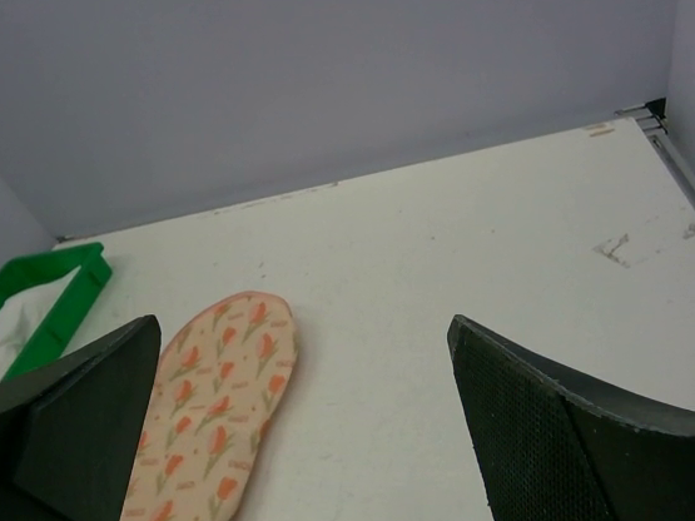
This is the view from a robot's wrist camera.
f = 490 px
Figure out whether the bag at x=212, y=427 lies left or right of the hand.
Left.
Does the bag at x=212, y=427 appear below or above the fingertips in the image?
Below.
